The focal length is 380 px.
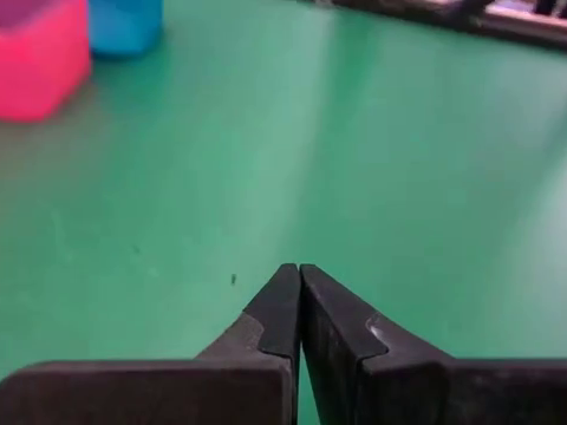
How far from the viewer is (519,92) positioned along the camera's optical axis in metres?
0.439

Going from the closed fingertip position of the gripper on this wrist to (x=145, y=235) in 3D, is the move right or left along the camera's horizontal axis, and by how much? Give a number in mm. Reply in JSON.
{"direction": "left", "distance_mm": 81}

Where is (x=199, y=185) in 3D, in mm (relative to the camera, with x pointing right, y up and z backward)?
(-55, 17, -247)

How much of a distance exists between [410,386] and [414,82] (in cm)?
43.3

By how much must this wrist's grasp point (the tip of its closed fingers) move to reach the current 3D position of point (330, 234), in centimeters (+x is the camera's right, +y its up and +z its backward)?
(2.4, 0.7, -12.2)

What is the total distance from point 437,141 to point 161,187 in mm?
233

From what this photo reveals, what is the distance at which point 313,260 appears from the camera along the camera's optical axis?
21.5 centimetres

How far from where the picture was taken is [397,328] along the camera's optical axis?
0.069m

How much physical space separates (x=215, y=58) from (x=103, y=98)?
138 mm

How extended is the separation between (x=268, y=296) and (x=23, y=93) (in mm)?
281

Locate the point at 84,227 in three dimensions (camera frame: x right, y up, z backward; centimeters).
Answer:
(-11.2, -0.8, -20.8)

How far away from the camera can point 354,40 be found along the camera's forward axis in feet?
1.634

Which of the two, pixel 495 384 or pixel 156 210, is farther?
pixel 156 210

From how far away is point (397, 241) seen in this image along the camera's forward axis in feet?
0.777

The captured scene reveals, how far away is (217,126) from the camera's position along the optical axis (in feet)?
0.999

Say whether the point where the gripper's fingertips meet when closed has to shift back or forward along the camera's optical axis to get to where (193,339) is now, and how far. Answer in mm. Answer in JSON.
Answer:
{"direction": "forward", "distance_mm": 59}

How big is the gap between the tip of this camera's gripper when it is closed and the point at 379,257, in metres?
0.126

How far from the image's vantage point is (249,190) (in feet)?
0.823

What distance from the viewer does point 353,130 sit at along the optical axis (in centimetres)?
32.9

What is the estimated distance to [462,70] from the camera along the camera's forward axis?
1.540 ft

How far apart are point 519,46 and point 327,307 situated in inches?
24.93

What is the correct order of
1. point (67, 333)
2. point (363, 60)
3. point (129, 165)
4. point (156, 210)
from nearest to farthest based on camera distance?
point (67, 333), point (156, 210), point (129, 165), point (363, 60)

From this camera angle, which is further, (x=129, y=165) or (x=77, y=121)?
(x=77, y=121)

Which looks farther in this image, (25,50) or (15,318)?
(25,50)

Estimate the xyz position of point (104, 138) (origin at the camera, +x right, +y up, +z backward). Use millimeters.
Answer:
(-132, 54, -274)

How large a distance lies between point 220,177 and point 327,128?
11.7 centimetres

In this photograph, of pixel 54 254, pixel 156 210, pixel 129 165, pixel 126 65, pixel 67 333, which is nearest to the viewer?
pixel 67 333
